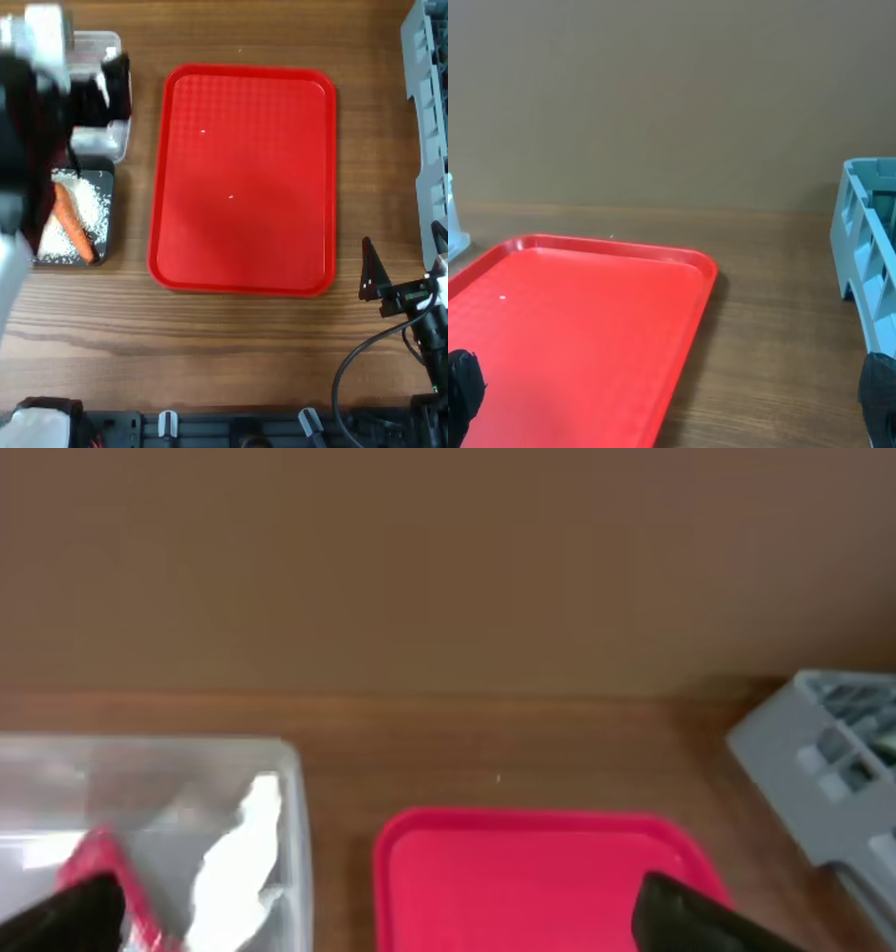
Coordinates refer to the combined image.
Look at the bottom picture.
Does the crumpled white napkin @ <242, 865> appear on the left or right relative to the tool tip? Left
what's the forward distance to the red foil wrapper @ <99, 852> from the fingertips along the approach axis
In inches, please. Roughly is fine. 8 in
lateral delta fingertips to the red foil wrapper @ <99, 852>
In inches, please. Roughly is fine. 7 in to the left
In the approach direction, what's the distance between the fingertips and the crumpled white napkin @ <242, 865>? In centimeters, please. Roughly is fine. 20 cm
